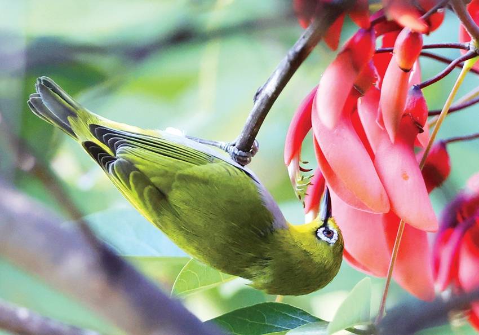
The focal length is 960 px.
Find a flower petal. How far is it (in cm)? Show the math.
Pixel: (349, 163)
Opposite edges: (316, 97), (373, 212)
Apparent span = sqrt((373 - 316)^2 + (212 - 97)^2) = 128 px
True span ≈ 3.3 cm
Distance from the camera = focal length * true span / apparent span = 960 * 3.3 / 128 = 24.8 cm
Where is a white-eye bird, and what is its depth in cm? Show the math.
Pixel: (201, 201)
Opposite edges: (32, 95), (332, 277)
Apparent span = sqrt((332 - 32)^2 + (277 - 95)^2) = 351 px
True span ≈ 11.7 cm
Distance from the camera = focal length * true span / apparent span = 960 * 11.7 / 351 = 32.0 cm
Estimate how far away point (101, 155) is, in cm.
32.1
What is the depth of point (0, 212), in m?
0.190
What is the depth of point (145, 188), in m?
0.315
